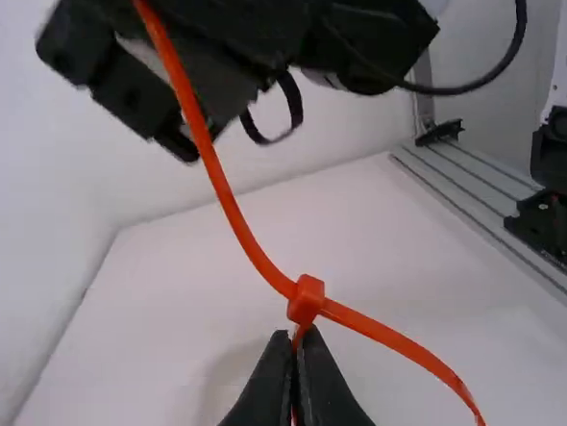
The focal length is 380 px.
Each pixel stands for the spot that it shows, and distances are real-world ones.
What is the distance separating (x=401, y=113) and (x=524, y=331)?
59.2 cm

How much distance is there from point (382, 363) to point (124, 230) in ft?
2.38

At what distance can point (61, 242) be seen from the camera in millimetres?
701

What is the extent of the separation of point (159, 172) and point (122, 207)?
130 mm

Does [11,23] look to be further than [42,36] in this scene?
Yes

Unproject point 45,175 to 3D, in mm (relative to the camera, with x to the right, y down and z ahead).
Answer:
(-449, -71, 715)

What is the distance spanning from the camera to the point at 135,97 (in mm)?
148

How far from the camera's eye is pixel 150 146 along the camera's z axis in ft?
2.76

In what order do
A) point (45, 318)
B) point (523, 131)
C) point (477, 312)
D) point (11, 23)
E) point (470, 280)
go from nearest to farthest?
1. point (477, 312)
2. point (470, 280)
3. point (45, 318)
4. point (11, 23)
5. point (523, 131)

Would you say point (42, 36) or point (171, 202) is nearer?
point (42, 36)

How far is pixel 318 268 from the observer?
57.6 centimetres

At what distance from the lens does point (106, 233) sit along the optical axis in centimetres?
86.9

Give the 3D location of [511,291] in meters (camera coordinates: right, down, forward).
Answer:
(0.269, 0.093, 0.432)

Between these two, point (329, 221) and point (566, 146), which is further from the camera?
point (329, 221)

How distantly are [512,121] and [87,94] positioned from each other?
36.95 inches

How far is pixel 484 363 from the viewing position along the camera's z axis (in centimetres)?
36.8

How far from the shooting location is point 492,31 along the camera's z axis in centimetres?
76.4

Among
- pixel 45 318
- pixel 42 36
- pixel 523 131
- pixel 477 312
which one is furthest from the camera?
pixel 523 131

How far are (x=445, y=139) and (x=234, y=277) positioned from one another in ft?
1.73

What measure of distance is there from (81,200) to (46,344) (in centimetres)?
32.8

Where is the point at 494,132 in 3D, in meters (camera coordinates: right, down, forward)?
(0.489, -0.187, 0.850)

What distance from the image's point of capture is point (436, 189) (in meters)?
0.66

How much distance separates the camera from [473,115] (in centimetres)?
82.8
